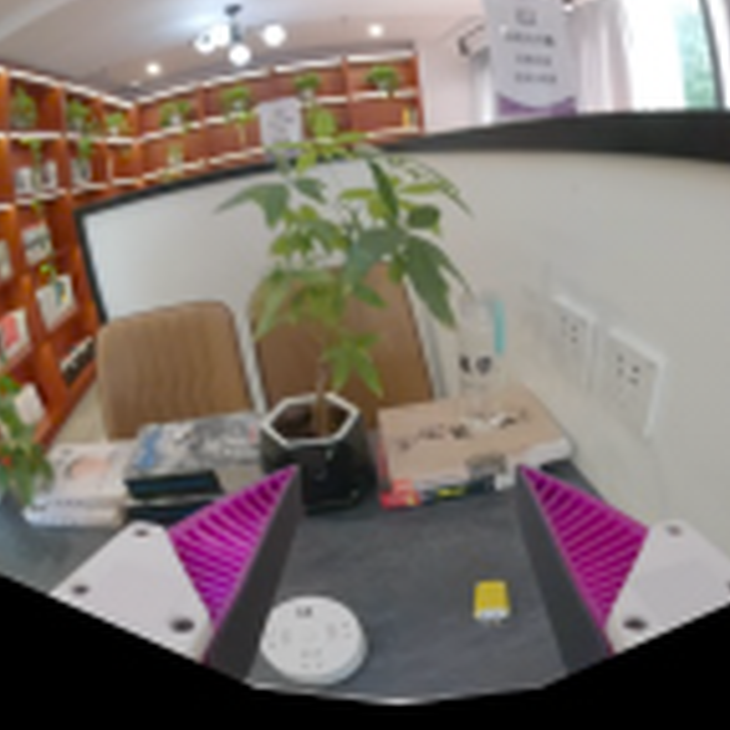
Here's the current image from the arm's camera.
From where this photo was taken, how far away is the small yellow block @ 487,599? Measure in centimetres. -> ~38.8 cm.
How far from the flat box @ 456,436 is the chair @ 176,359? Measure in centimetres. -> ~73.8 cm.
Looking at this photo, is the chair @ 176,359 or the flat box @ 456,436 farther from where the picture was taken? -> The chair.
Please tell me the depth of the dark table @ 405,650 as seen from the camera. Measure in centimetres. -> ~36.9 cm.
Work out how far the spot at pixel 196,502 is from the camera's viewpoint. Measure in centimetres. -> ~55.5 cm.
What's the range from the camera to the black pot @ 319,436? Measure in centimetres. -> ~55.7 cm.
